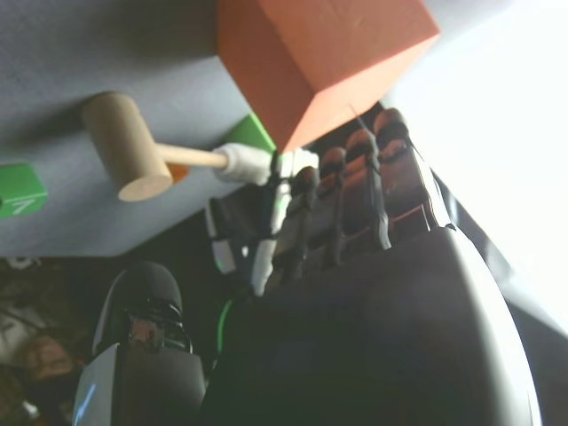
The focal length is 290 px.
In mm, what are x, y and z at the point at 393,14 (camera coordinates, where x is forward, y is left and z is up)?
(177, -55, 129)

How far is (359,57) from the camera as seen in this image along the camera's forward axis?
16.9cm

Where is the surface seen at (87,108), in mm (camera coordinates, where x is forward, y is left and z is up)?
(213, 160, 87)

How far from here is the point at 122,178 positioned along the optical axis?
0.668 feet

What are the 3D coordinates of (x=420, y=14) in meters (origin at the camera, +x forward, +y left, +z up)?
(0.181, -0.073, 0.133)

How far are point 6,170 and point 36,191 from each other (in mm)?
24

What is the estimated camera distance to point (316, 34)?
6.45 inches

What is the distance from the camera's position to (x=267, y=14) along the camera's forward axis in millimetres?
159

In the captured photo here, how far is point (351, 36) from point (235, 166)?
0.201 meters

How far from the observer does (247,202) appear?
91.0 cm

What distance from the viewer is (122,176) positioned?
204mm

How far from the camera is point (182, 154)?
268 mm

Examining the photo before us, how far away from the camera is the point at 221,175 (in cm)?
33.8

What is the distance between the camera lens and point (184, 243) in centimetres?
82.1
